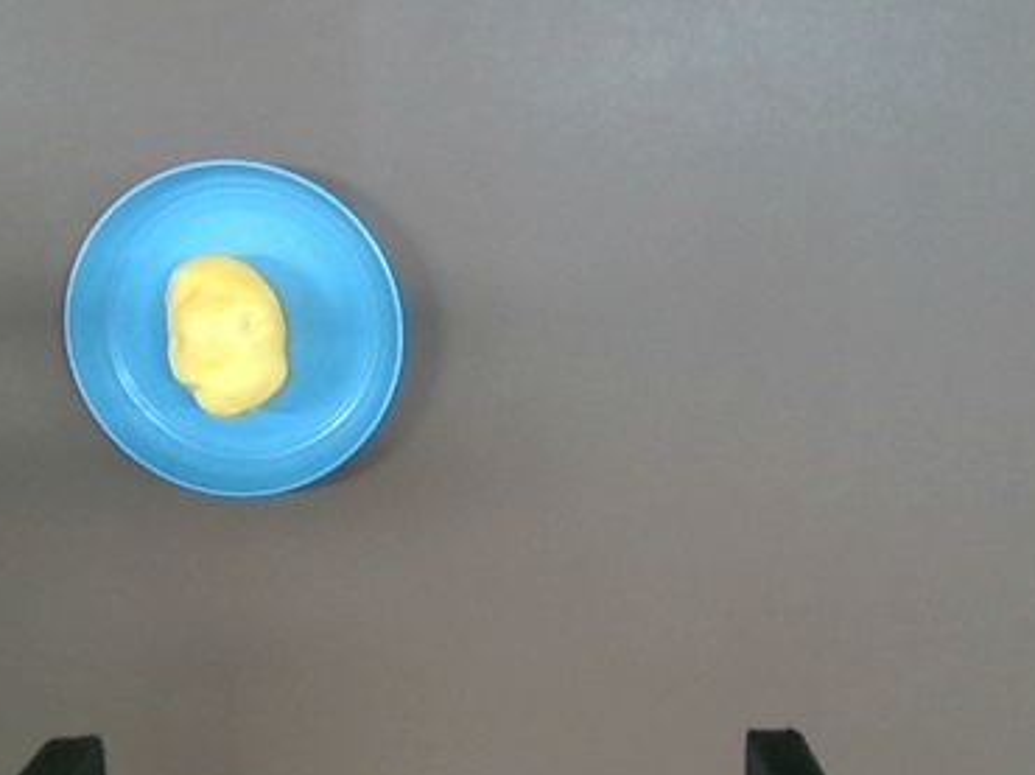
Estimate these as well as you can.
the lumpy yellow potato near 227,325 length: 3.6 in.
